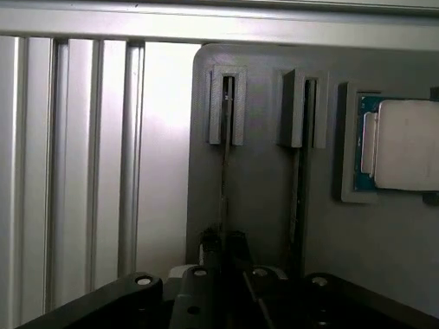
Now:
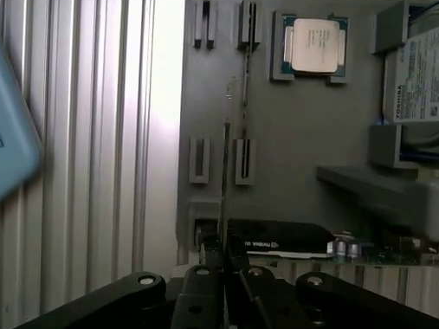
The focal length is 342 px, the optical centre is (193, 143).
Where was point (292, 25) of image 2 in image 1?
[375, 111]
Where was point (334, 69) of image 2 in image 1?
out of view
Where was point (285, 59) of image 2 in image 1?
[362, 168]
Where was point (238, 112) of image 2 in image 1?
[280, 247]
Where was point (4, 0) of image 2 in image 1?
out of view
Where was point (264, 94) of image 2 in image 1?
[323, 219]
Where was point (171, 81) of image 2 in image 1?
[171, 194]
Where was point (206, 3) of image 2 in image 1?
[229, 76]
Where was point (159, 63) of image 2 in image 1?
[152, 165]
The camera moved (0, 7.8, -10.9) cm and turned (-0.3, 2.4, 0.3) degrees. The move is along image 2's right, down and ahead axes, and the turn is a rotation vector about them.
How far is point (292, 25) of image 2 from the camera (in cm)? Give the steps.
Match in image 1: (375, 111)
Lens distortion: small
Corrected for the turn = (375, 111) rotated by (0.3, -2.4, -0.3) degrees = (357, 109)
Shift in y = 109 - 25 = 84 px
Pixels from centre = 109 - 143 = -34 px
Depth = (focal length * move down - pixels from centre * move ahead) / shift = (342 * 7.8 - (-34) * (-10.9)) / 84 = (2667.6 - 370.6) / 84 = 2297 / 84 = 27.3 cm
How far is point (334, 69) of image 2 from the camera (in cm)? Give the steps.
Match in image 1: out of view, so can't triangulate
Estimated depth ~ 27.0 cm
